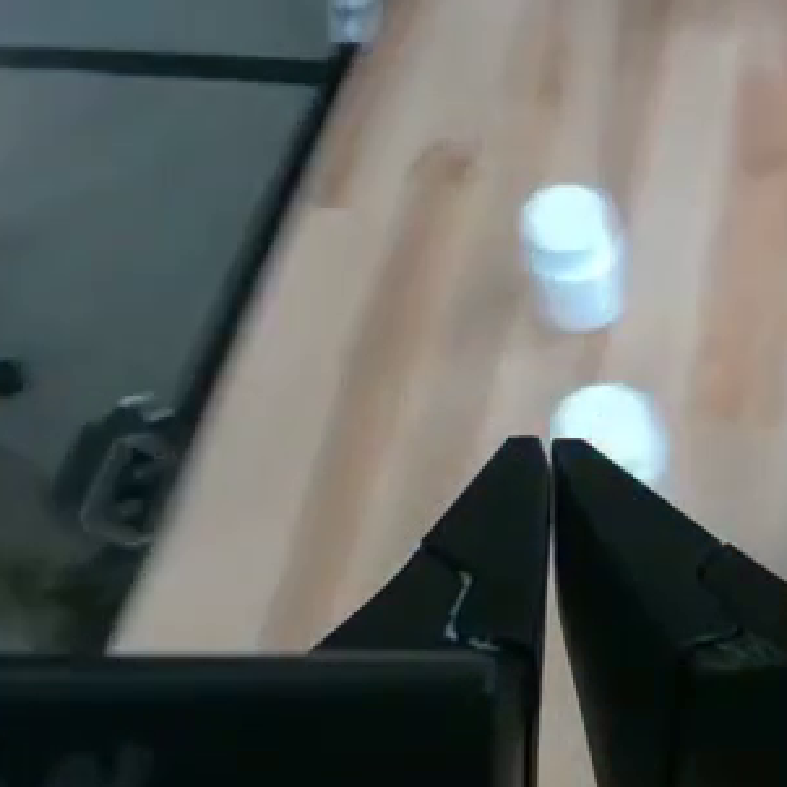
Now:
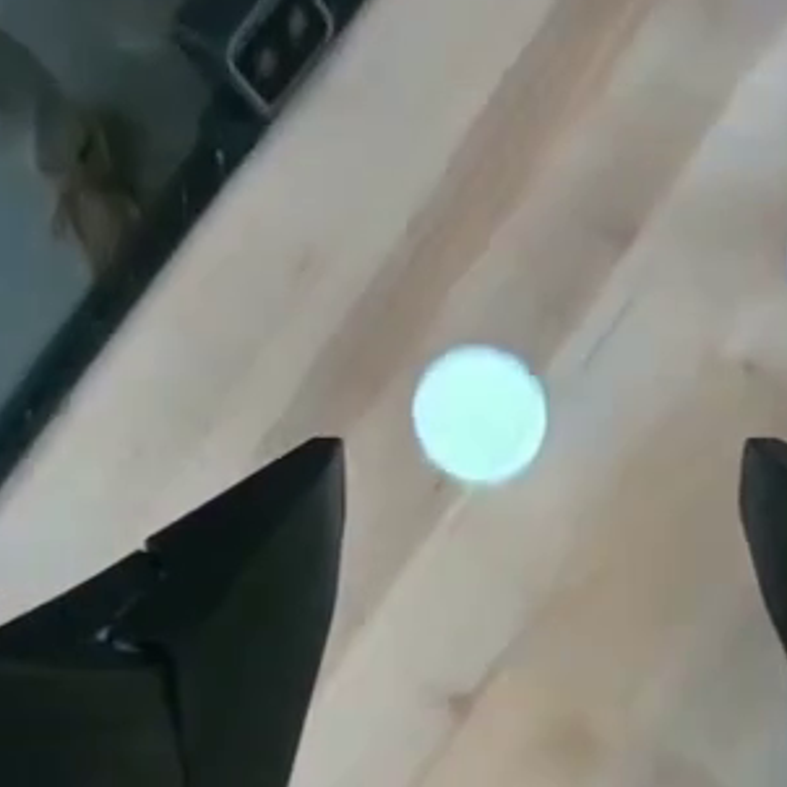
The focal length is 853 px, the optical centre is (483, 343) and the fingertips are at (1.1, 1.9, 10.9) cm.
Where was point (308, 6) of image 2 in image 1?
[145, 459]
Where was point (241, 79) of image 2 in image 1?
[108, 530]
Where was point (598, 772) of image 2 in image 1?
out of view
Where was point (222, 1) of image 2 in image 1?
[79, 476]
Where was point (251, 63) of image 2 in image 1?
[116, 512]
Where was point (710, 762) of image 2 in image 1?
out of view
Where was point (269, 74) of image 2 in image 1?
[136, 510]
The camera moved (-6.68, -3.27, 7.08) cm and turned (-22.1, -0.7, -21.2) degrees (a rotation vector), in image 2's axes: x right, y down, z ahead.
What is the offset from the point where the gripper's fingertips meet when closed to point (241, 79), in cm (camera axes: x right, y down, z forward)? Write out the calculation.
Same point in image 1: (108, 530)
Lens distortion: small
Without the rotation = (108, 530) rotated by (22.1, 0.7, 21.2) degrees = (131, 54)
Disparity in x = 131 - 241 = -110 px
Pixels from centre = 131 - 483 = -352 px
Depth = (focal length · move right - pixels from centre · move ahead) / disparity = (853 · (-6.68) - (-352) · 7.08) / (-110) = (-5698.04 - (-2492.16)) / (-110) = -3205.88 / (-110) = 29.1 cm
Right of the camera = (x - centre x) · depth / focal length = (241 - 483) · 29.1 / 853 = -8.3 cm
Down from the camera = (y - centre y) · depth / focal length = (79 - 343) · 29.1 / 853 = -9.0 cm
From the fingertips = (right, down, depth) - fingertips = (-8.3, -9.0, 29.1) - (1.1, 1.9, 10.9) = (-9.4, -10.9, 18.2) cm
Between the fingers? no
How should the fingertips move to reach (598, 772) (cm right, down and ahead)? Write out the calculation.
Same point in image 1: out of view, so can't triangulate
Depth by eye ≈ 28.4 cm
Right of the camera = (x - centre x) · depth / focal length = (598 - 483) · 28.4 / 853 = 3.8 cm
Down from the camera = (y - centre y) · depth / focal length = (772 - 343) · 28.4 / 853 = 14.3 cm
From the fingertips = (right, down, depth) - fingertips = (3.8, 14.3, 28.4) - (1.1, 1.9, 10.9) = (2.7, 12.4, 17.5) cm
Between the fingers? no
